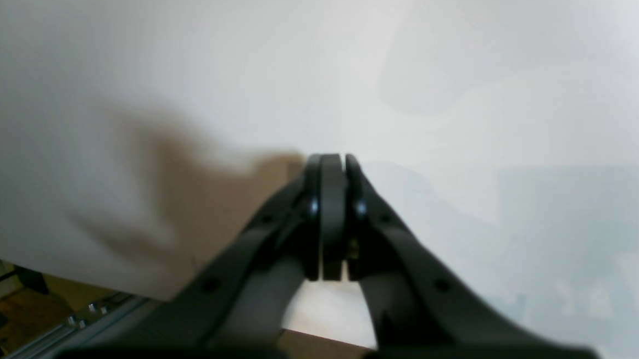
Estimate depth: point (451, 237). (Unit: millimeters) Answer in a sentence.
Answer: Measured from the camera, point (451, 237) is 143 millimeters away.
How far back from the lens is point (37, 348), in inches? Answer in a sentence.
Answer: The range from the camera to point (37, 348) is 15.2 inches.
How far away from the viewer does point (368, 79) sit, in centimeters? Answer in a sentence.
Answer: The z-distance from the camera to point (368, 79) is 14.5 centimeters.
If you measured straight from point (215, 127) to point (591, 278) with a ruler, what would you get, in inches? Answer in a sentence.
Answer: Between point (215, 127) and point (591, 278), the distance is 8.1 inches.
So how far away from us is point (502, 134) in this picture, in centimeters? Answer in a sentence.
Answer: From the viewpoint of this photo, point (502, 134) is 12.3 centimeters away.
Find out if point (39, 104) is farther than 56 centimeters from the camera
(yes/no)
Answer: no
